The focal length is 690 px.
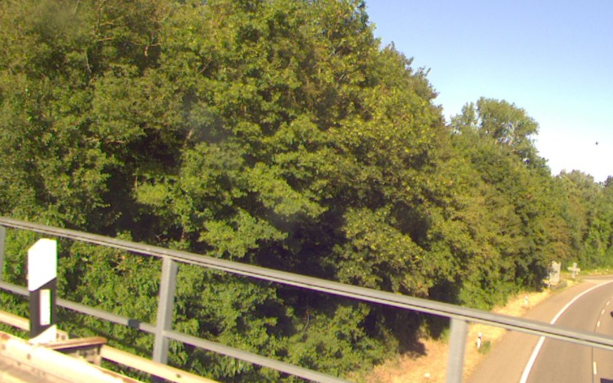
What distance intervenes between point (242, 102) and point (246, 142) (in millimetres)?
1044

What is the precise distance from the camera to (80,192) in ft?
51.9

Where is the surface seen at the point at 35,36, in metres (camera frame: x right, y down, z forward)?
(-6.62, -3.66, 17.85)

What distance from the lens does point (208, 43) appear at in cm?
1875

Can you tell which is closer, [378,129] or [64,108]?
[64,108]

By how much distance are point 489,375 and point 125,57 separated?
79.6ft

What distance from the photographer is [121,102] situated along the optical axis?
17.9 meters

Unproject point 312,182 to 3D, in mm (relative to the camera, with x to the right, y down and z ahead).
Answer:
(189, -261, 20743)

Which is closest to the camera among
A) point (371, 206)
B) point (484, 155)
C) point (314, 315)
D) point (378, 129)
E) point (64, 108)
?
point (64, 108)

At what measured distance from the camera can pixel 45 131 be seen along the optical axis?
16.9 metres

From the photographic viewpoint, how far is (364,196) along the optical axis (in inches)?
1024

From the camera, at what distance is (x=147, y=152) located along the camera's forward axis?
23.3 metres

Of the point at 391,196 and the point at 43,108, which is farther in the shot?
the point at 391,196

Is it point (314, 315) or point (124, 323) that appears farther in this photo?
point (314, 315)

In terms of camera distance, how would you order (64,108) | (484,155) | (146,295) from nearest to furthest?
(146,295) → (64,108) → (484,155)

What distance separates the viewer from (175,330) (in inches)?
595

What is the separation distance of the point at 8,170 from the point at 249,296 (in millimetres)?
7758

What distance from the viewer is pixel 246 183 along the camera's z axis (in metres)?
19.0

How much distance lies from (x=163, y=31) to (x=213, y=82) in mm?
2502

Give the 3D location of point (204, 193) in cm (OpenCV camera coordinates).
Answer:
(-251, 6, 1765)

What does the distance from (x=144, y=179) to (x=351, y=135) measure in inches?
283

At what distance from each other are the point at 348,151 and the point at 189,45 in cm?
1056

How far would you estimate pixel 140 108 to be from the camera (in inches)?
708
